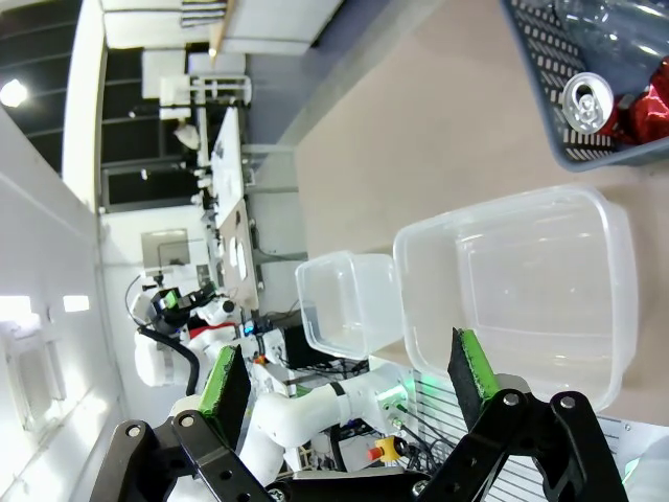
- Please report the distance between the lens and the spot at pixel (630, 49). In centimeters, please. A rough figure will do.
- approx. 25 centimeters
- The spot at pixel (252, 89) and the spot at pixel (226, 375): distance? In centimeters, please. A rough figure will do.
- approx. 468 centimeters
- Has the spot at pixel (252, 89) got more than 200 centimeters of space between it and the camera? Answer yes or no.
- yes
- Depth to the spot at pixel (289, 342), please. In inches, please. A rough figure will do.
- approx. 76 inches
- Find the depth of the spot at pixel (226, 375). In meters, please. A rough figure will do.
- approx. 0.12 meters
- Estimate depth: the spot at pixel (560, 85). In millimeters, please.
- approx. 278 millimeters
